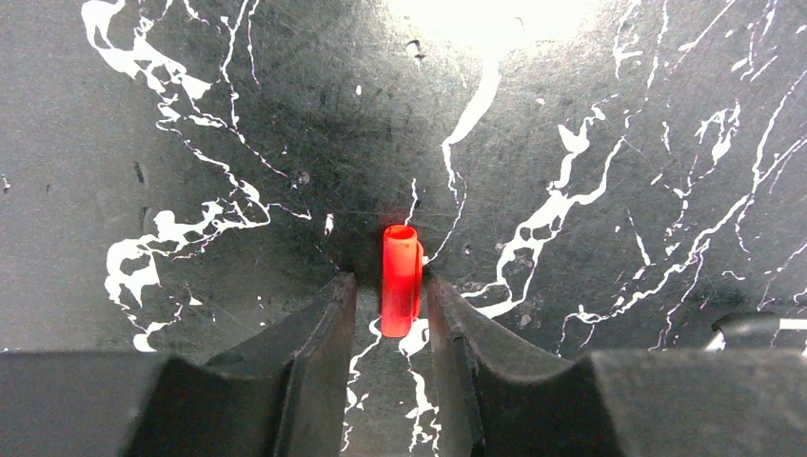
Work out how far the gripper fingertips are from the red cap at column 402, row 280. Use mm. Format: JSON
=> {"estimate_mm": 11}
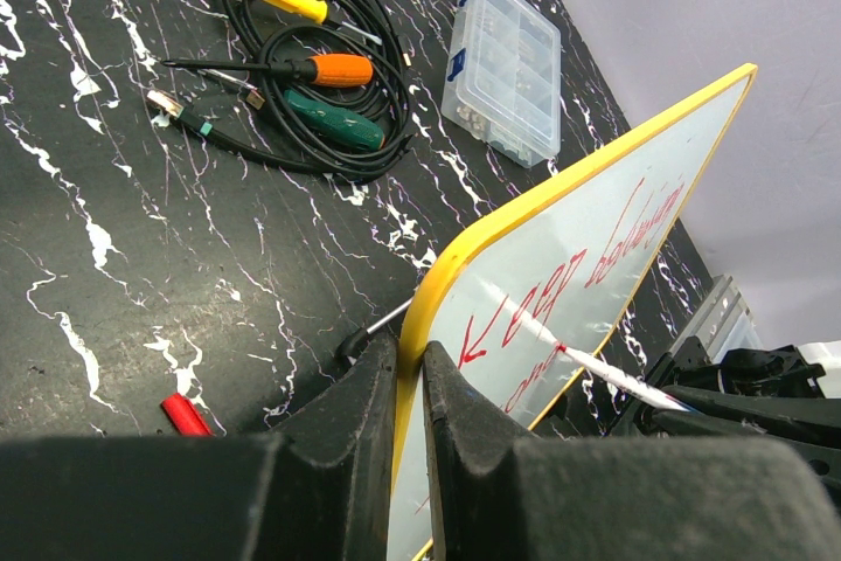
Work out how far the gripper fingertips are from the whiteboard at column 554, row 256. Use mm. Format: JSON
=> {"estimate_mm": 75}
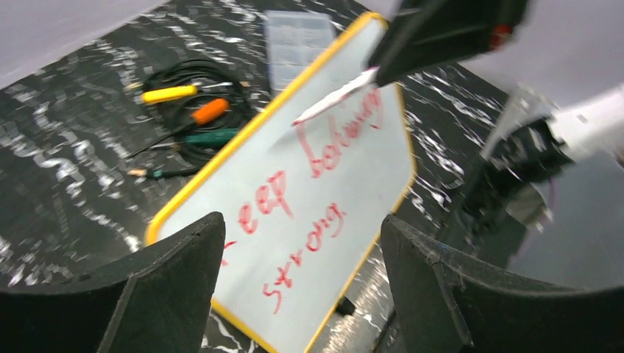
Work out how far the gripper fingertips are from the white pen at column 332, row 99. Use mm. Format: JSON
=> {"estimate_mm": 130}
